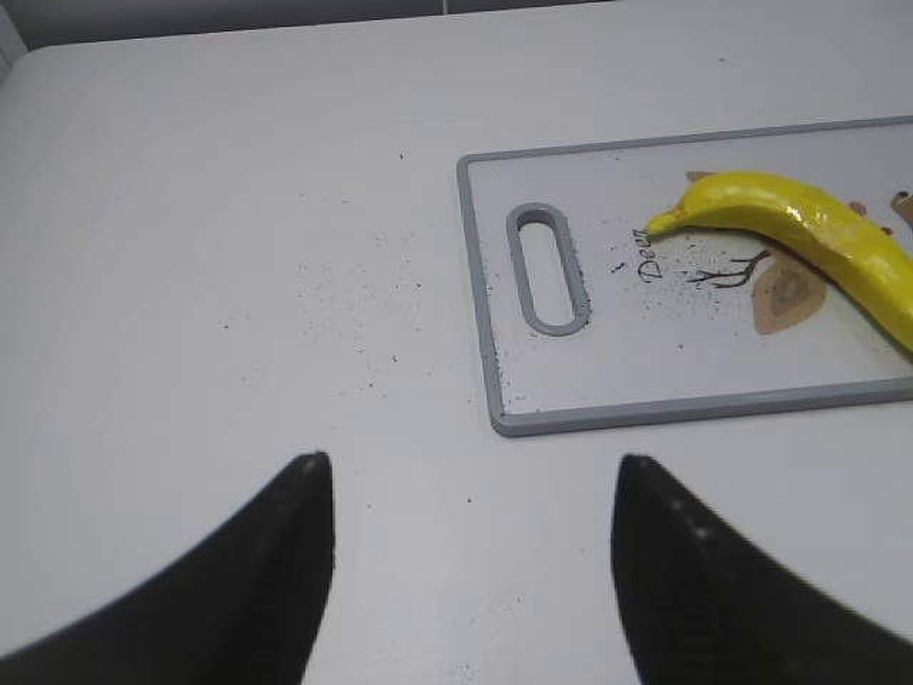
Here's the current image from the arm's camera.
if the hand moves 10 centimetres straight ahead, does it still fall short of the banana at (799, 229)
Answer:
Yes.
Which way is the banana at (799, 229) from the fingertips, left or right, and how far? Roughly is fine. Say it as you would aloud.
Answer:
Right twenty centimetres.
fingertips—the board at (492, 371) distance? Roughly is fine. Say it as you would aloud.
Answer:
Twenty-seven centimetres.
